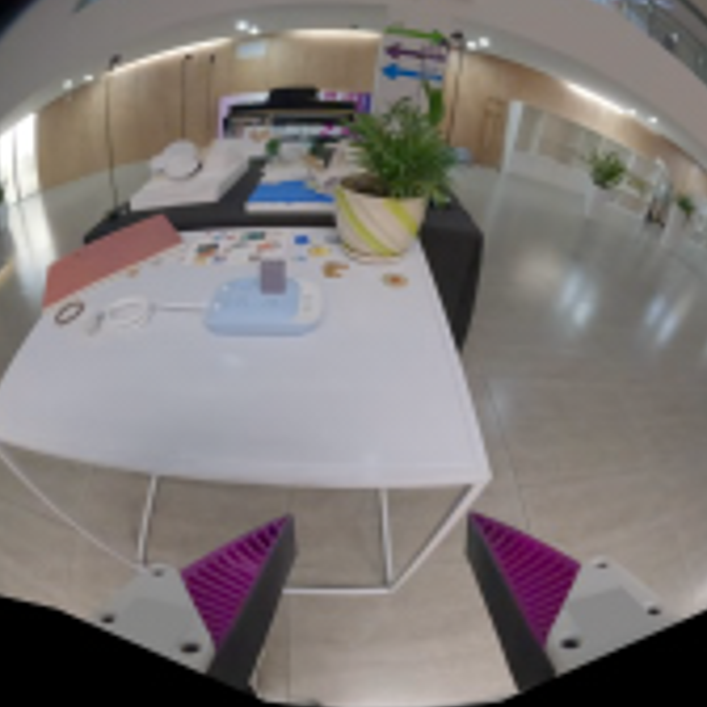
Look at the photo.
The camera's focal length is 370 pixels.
- What distance separates point <317, 90> from the camera? (in centimetres) Round it.
- 322 centimeters.
- For this image, determine the depth of the white counter @ <271, 410>. (in centimetres) Round it.
- 44 centimeters.
- Kindly provide the distance between point <591, 258> and the leafy green plant @ <401, 166>. (in centimetres) Round it.
- 347 centimeters.
- Say the depth of the leafy green plant @ <401, 166>. (in centimetres) Round it.
- 57 centimeters.
- Point <523, 380> is how far from the camera? (in centimetres) Round it.
- 168 centimeters.
- Which is further into the scene, point <591, 258> or point <397, 300>?
- Point <591, 258>.
- How far apart, point to point, are the white counter @ <271, 410> and point <603, 191>? (in centimetres) Round it.
- 554 centimeters.
